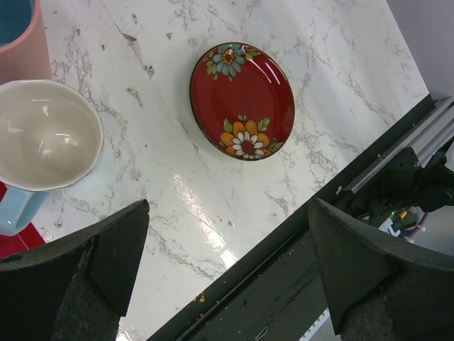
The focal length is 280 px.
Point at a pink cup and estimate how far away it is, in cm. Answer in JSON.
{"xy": [24, 58], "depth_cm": 20.8}
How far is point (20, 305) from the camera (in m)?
0.060
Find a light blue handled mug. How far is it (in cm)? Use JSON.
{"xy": [51, 129], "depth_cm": 29.2}
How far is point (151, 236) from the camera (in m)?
0.330
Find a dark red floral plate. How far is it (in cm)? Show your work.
Location: (240, 91)
Edges: (211, 49), (273, 153)
Size in the image = sqrt((273 - 211)^2 + (153 - 49)^2) = 121 px
Actual size: about 15.7 cm
Distance = focal length * actual size / size in the image = 280 * 15.7 / 121 = 36.3 cm
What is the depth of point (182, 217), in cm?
34.7
